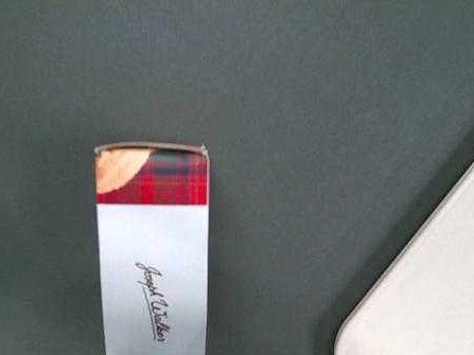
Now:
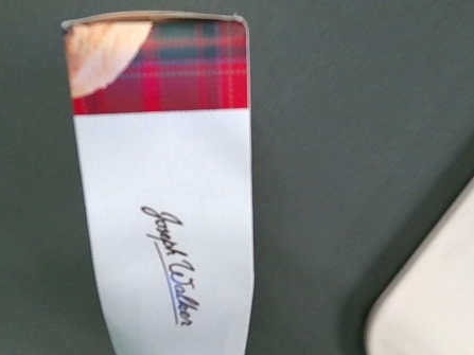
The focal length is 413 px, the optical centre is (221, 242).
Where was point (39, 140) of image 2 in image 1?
[80, 180]
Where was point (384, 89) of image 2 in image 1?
[353, 155]
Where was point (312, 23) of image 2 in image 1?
[299, 103]
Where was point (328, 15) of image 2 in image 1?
[311, 97]
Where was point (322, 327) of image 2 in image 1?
[299, 341]
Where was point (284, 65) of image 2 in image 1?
[276, 132]
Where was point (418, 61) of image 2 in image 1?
[380, 135]
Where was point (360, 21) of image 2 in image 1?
[336, 103]
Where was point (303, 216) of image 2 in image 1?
[287, 250]
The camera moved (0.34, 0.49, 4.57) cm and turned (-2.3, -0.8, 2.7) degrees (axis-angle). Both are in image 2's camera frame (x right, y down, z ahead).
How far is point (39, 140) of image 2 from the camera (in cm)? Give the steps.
In image 1: (80, 180)
Lens distortion: small
Corrected for the turn = (80, 180) rotated by (2.3, 0.8, -2.7) degrees = (82, 170)
Shift in x = 82 - 39 = 43 px
Pixels from centre = 82 - 221 = -139 px
Depth = (focal length × move right - pixels from centre × move ahead) / shift = (413 × 0.34 - (-139) × 4.57) / 43 = (140.42 - (-635.23)) / 43 = 775.65 / 43 = 18.0 cm
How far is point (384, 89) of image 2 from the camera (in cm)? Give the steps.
In image 1: (353, 155)
Lens distortion: small
Corrected for the turn = (353, 155) rotated by (2.3, 0.8, -2.7) degrees = (356, 131)
Shift in y = 131 - 89 = 42 px
Pixels from centre = 131 - 242 = -111 px
Depth = (focal length × move down - pixels from centre × move ahead) / shift = (413 × 0.49 - (-111) × 4.57) / 42 = (202.37 - (-507.27)) / 42 = 709.64 / 42 = 16.9 cm
